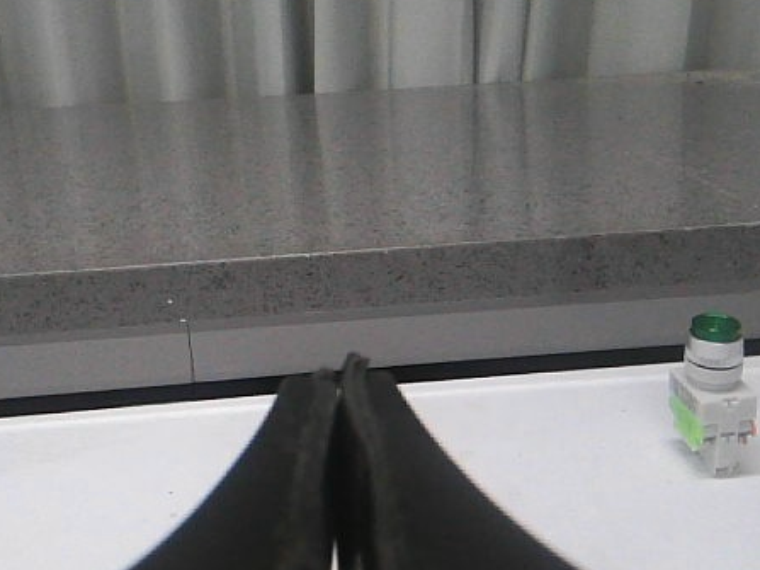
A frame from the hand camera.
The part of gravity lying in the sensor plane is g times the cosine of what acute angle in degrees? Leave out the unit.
22
